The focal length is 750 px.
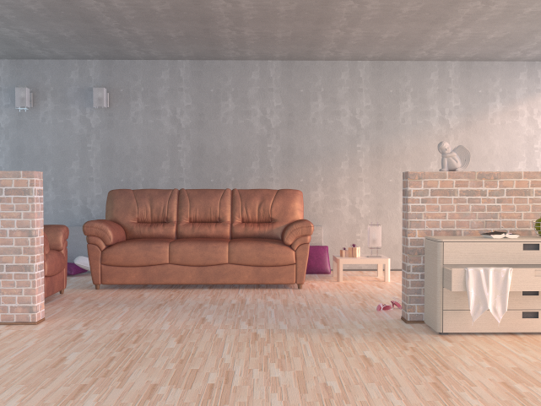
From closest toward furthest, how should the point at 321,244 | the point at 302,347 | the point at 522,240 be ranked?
the point at 302,347
the point at 522,240
the point at 321,244

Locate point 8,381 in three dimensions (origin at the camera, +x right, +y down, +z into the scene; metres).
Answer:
(-1.26, 0.85, 3.58)

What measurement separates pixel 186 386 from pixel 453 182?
101 inches

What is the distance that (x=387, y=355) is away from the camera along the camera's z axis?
4.13 metres

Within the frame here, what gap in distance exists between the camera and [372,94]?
8813 mm

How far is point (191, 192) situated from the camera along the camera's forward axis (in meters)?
7.87

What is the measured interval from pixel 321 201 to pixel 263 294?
233 cm

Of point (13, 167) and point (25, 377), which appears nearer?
point (25, 377)

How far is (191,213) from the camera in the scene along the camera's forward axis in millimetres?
7753

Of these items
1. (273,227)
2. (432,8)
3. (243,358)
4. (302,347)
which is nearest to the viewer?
(243,358)

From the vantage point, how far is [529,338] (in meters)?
4.63

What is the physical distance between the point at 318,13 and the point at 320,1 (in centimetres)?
39

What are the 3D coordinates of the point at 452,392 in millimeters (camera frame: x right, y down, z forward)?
(825, 855, 3357)

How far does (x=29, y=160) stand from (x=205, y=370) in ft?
18.8

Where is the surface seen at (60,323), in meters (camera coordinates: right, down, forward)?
(-1.46, 0.84, 5.20)

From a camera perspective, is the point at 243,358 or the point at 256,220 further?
the point at 256,220

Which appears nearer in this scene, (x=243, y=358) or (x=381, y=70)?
(x=243, y=358)

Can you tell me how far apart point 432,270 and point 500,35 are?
3.49 metres

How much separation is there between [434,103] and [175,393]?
6.30 meters

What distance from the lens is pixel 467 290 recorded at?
4.49 metres

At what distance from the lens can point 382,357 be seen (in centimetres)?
409

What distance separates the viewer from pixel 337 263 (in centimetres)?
774

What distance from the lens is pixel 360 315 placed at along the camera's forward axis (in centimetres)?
554
